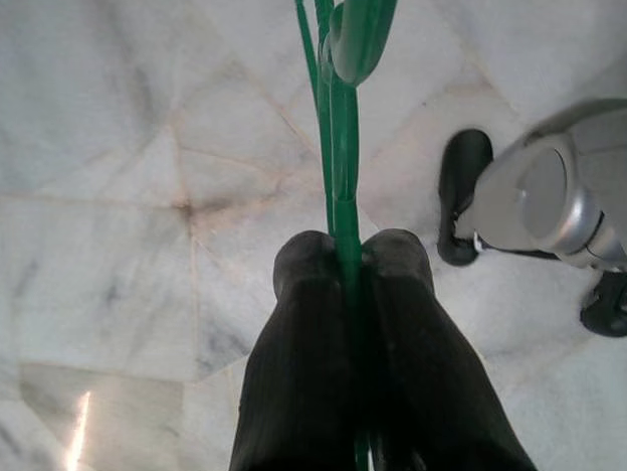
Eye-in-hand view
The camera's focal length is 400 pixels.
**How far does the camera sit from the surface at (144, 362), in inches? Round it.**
28 inches.

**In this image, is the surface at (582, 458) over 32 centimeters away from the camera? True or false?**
True.

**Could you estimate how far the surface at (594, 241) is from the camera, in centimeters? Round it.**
24 centimeters.

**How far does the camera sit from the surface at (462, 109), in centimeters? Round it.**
56 centimeters.

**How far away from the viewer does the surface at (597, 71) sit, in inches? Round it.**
21 inches.

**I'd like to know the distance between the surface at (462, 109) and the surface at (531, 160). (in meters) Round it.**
0.31 meters.

